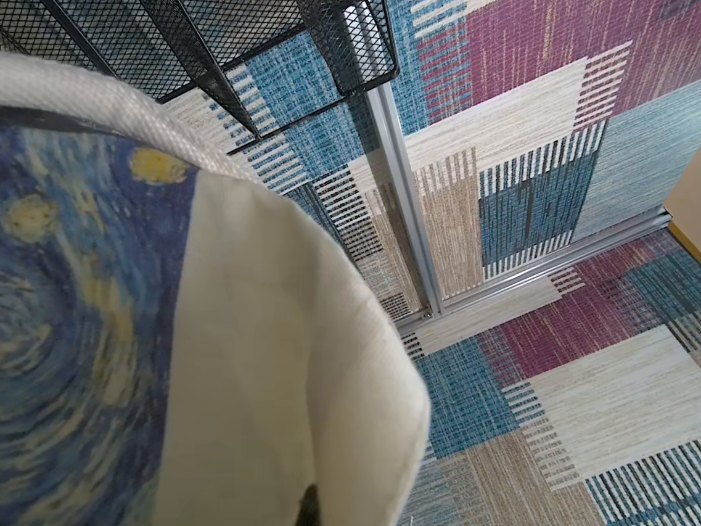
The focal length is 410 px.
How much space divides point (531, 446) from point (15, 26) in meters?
1.031

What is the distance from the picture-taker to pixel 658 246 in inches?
39.25

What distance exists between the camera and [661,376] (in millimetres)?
871

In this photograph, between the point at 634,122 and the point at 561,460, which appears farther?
the point at 561,460

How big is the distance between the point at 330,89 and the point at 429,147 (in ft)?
0.602

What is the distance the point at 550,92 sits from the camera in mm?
610

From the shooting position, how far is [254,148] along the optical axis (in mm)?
554

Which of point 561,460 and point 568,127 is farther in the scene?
point 561,460

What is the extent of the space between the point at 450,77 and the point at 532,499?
779 millimetres

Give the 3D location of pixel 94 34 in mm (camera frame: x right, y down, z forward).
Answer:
(-242, -201, 379)

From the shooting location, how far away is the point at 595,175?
80.4cm

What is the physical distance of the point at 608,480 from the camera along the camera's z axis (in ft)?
2.702

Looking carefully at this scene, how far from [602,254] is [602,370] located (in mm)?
270

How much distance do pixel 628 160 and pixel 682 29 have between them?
0.252 meters

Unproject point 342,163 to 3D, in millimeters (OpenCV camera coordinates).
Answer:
(-14, -138, 615)

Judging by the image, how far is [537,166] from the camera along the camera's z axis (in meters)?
0.733

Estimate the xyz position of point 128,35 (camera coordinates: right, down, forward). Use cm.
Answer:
(-21.4, -20.4, 38.9)

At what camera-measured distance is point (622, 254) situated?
1.013 meters

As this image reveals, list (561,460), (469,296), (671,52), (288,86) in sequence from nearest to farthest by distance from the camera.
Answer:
1. (288,86)
2. (671,52)
3. (561,460)
4. (469,296)

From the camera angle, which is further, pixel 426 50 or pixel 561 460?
pixel 561 460

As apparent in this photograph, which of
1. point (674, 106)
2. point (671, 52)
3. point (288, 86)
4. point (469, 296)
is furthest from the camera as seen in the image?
point (469, 296)

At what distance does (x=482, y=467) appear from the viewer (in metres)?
0.901

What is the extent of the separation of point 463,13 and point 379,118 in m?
0.142
